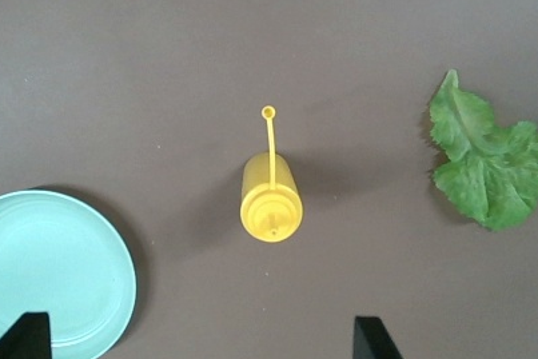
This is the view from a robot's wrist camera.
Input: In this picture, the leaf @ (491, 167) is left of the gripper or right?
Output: right
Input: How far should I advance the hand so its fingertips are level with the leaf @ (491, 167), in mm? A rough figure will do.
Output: 353
